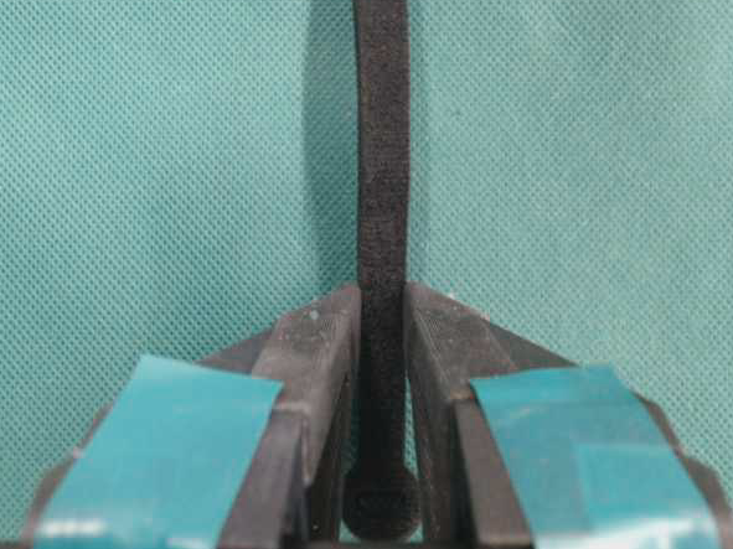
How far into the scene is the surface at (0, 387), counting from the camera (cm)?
about 14.3 cm
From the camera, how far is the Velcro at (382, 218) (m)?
about 0.151 m
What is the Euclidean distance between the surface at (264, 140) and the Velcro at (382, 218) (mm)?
about 27 mm
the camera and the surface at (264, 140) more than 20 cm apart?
nope
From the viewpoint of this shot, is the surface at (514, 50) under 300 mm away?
yep
